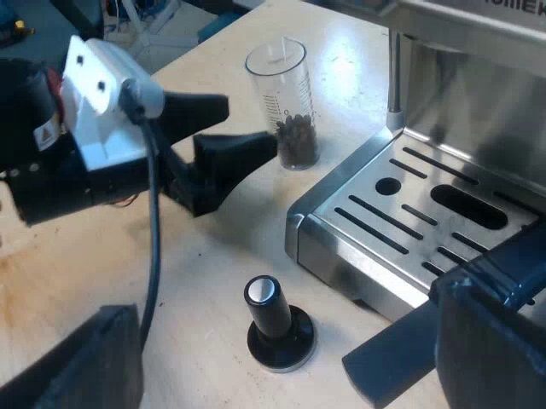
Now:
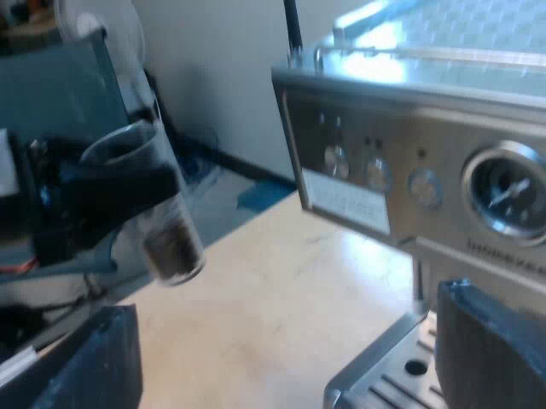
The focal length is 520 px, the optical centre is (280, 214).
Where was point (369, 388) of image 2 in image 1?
[335, 210]
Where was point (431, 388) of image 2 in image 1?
[404, 206]
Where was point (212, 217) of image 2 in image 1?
[172, 56]
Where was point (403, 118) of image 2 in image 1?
out of view
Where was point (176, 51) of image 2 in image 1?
out of view
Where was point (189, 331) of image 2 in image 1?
hidden
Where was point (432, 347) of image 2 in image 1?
[407, 165]
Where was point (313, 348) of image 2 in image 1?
[276, 175]
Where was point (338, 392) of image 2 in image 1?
[301, 216]
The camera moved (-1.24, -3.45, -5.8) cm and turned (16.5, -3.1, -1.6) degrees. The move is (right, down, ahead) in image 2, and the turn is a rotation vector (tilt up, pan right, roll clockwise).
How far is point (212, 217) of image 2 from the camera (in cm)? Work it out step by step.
In image 1: (172, 56)
Lens distortion: small
Without the rotation = (172, 56) rotated by (-16.5, 3.1, 1.6) degrees = (207, 209)
Disparity in y = 209 − 217 = -8 px, too small to triangulate
Depth by eye ≈ 237.9 cm
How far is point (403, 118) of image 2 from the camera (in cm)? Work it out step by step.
In image 1: out of view, so can't triangulate
Depth by eye ≈ 23.3 cm
